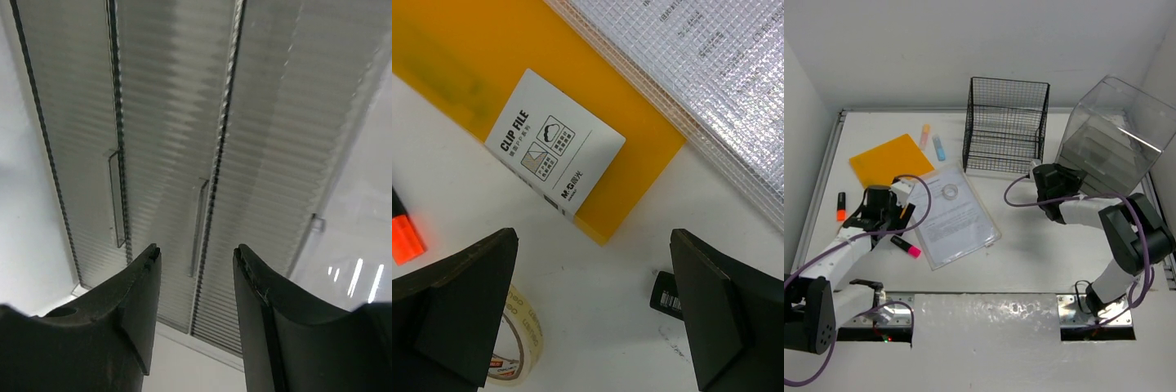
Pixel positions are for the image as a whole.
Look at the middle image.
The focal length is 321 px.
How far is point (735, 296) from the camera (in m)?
0.076
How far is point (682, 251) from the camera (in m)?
0.128
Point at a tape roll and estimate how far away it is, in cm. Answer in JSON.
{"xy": [517, 343], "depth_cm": 23.2}
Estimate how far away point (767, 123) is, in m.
0.150
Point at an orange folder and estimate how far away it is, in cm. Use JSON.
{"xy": [464, 65], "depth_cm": 19.3}
